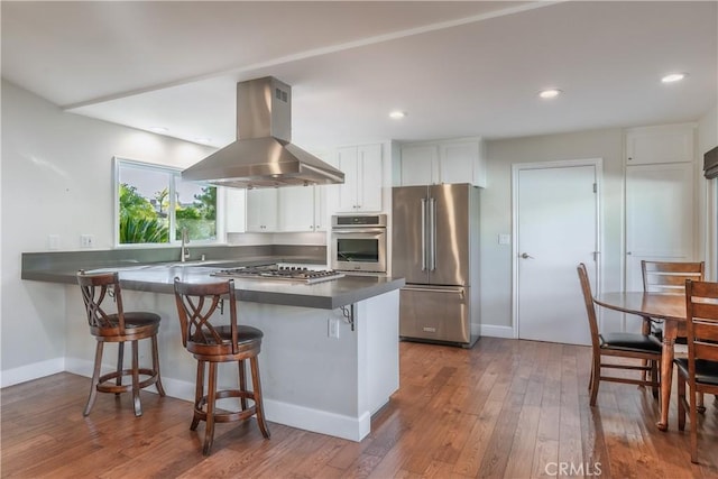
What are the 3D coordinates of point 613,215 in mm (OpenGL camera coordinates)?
(2706, 251, -4473)

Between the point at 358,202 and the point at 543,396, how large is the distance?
9.33 feet

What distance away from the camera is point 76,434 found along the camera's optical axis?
2.53 meters

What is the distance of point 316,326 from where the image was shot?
2549 mm

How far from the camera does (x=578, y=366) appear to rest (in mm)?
3797

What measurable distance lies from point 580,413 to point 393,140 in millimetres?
3273

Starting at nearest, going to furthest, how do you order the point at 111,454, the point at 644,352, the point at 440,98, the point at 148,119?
the point at 111,454, the point at 644,352, the point at 440,98, the point at 148,119

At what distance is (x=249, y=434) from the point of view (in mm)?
2520

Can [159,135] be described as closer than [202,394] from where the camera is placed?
No

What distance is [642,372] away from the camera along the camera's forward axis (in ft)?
11.5

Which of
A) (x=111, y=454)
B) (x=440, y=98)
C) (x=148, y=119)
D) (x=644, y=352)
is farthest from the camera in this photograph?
(x=148, y=119)

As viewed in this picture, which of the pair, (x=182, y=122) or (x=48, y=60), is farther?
(x=182, y=122)

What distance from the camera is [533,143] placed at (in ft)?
15.7

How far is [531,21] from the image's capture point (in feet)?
7.14

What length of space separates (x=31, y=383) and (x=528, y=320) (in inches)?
190

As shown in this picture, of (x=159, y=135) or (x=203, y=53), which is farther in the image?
(x=159, y=135)

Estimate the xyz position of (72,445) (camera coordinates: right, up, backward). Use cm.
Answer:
(-164, -118, -240)

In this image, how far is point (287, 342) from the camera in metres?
2.65

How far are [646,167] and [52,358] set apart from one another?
5973 millimetres

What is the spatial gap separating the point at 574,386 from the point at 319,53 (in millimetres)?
3070

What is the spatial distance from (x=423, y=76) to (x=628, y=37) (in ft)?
3.97

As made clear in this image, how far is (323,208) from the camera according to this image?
539cm

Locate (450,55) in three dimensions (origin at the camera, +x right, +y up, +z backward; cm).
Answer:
(56, 113, -259)
